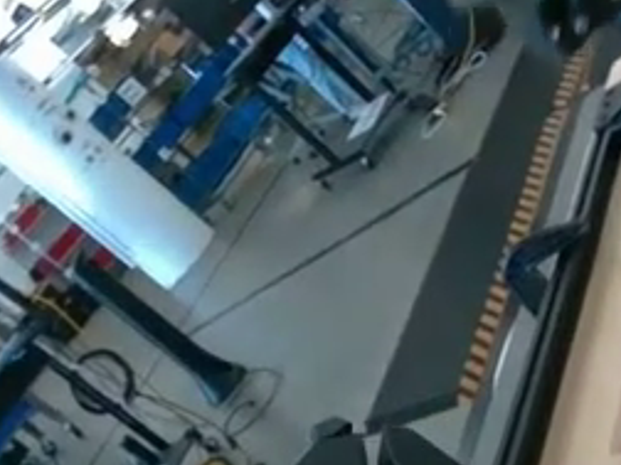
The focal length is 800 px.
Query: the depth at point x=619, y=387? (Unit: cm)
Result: I'd say 48.8 centimeters.
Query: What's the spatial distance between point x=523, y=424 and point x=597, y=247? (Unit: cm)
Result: Roughly 18.0 centimeters in a straight line.
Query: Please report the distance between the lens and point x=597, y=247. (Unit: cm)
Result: It's roughly 62.3 centimeters from the lens.
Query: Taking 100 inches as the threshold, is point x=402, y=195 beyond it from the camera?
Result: yep
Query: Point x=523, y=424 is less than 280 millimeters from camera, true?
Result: nope
